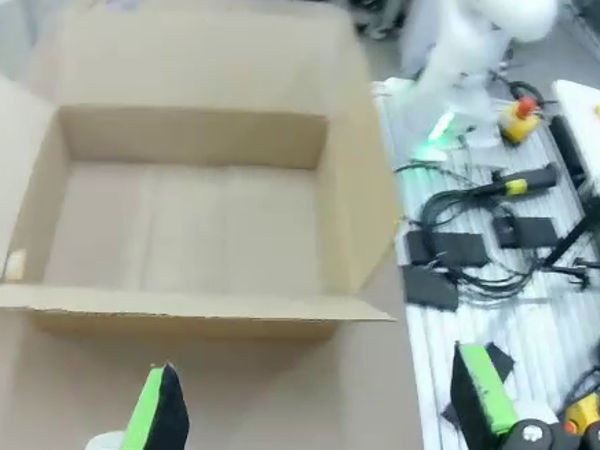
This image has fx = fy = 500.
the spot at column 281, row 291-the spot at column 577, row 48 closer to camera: The spot at column 281, row 291.
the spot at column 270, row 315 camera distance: 354 millimetres.
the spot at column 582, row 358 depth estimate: 766 millimetres.
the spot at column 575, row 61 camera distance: 2894 millimetres.
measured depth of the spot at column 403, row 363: 563 millimetres.
